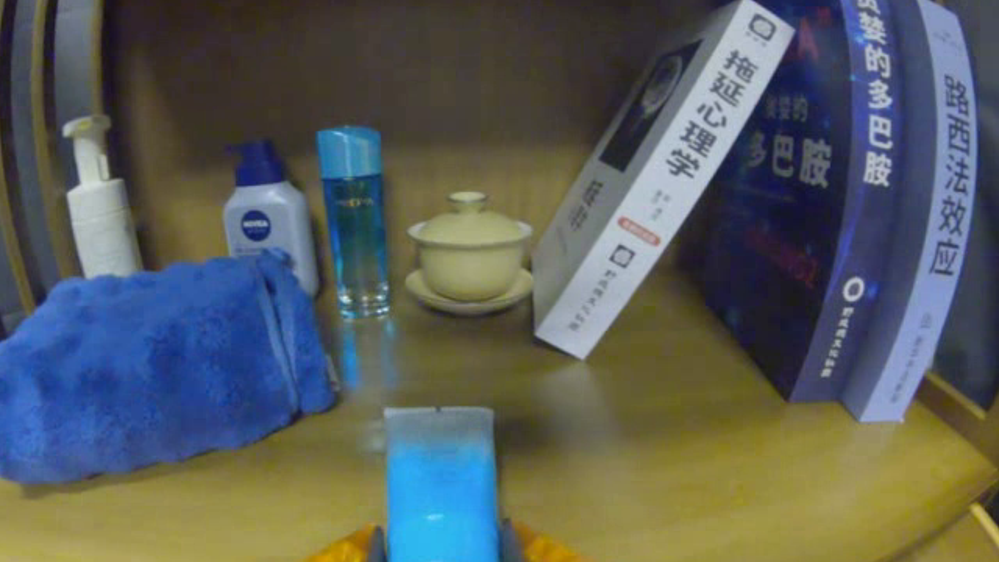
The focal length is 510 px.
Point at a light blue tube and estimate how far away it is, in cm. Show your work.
Pixel: (440, 514)
Edge pixels: (385, 518), (498, 517)
Span in pixels = sqrt((498 - 385)^2 + (518 - 517)^2) = 113 px
Actual span: about 3.2 cm
Depth = focal length * actual span / span in pixels = 510 * 3.2 / 113 = 14.4 cm
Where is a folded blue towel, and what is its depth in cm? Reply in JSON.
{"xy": [149, 366], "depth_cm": 18.0}
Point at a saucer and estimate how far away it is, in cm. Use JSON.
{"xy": [472, 309], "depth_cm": 32.6}
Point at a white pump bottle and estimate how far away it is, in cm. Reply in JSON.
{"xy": [99, 202], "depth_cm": 28.0}
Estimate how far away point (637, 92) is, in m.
0.327
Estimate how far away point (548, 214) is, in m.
0.413
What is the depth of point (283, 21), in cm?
31.0
